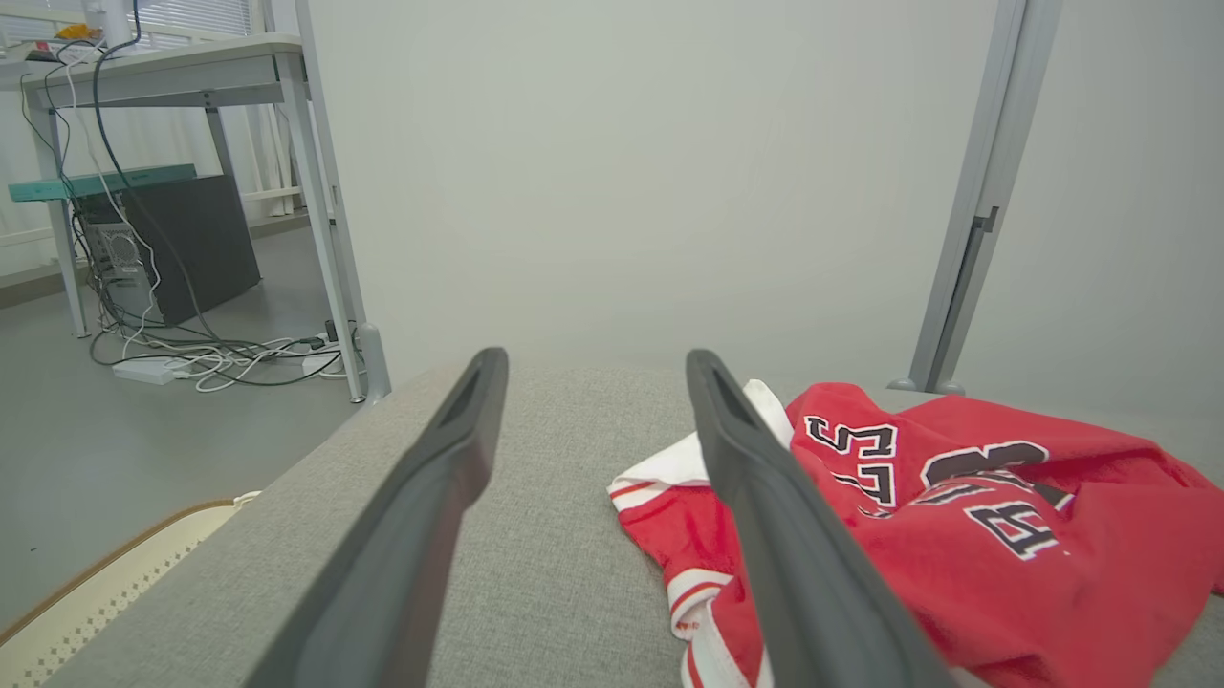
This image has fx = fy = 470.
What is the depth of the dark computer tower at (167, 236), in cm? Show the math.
Real size ≈ 45.3 cm
Endpoints: (153, 184), (189, 318)
Size in the image = sqrt((189 - 153)^2 + (318 - 184)^2) = 139 px
Depth = focal length * real size / size in the image = 470 * 45.3 / 139 = 153.2 cm
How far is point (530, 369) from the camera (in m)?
0.493
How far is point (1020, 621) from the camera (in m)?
0.155
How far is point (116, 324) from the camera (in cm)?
152.3
